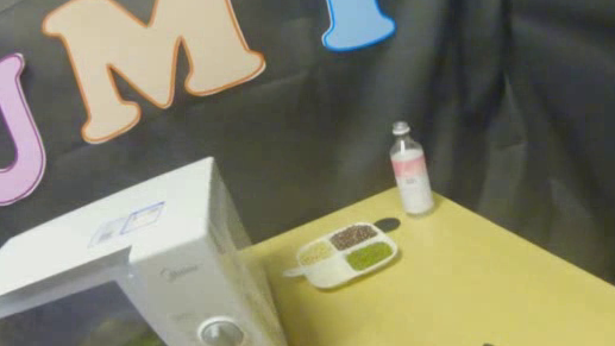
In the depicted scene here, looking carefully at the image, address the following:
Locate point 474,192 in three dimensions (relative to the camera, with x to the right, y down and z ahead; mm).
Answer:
(413, 51, 876)

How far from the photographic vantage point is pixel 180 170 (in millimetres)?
540

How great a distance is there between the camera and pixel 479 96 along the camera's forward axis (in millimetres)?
811

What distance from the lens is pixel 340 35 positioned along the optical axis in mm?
688

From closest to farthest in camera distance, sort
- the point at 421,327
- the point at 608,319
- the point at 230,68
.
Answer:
the point at 608,319, the point at 421,327, the point at 230,68

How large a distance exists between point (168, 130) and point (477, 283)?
0.585 meters

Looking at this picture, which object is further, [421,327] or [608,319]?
[421,327]

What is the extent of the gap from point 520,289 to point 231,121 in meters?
0.568

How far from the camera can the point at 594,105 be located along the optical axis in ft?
2.103

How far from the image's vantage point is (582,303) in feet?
1.101

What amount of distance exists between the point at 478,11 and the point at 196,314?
0.861m

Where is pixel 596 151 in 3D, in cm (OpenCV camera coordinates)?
(64.8, -7.0, 67.5)

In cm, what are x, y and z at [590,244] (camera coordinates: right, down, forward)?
(72.6, 20.3, 76.2)

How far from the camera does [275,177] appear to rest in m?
0.737

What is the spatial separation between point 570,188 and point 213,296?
34.89 inches

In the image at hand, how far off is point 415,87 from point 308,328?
56.4 centimetres

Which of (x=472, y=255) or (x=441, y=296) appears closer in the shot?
(x=441, y=296)

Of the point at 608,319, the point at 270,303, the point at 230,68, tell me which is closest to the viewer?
the point at 608,319

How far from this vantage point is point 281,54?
26.47 inches

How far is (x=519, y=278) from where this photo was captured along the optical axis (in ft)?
1.386

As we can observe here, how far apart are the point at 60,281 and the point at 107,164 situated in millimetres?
391

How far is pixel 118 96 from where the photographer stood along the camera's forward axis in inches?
24.23

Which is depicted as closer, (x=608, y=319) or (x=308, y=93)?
(x=608, y=319)
